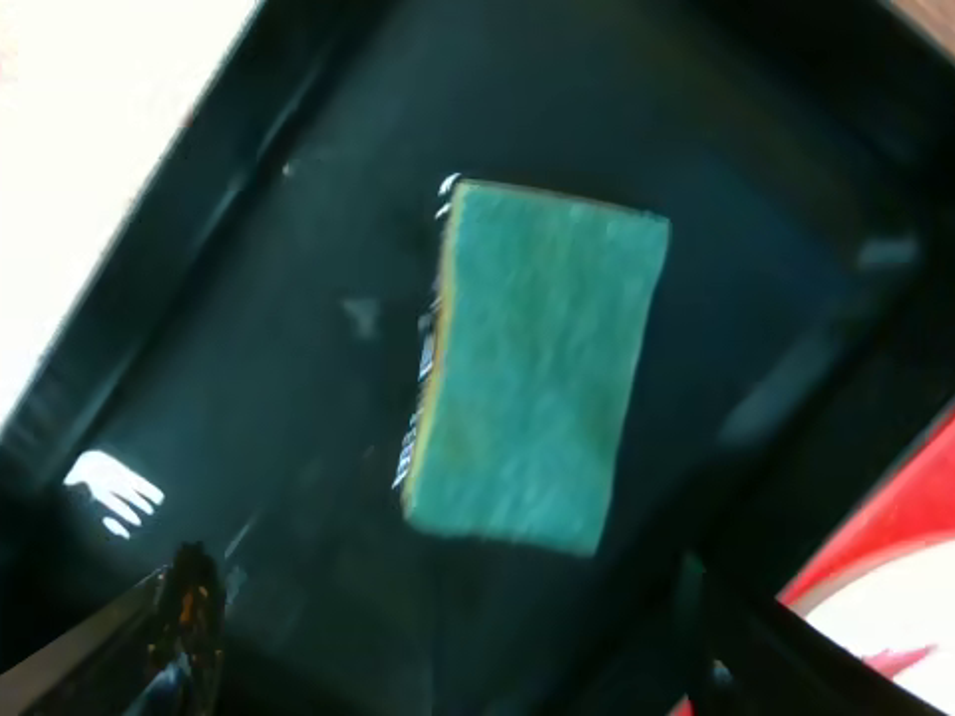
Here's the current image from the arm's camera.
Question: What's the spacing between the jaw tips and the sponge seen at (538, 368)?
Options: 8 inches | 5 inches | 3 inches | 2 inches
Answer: 3 inches

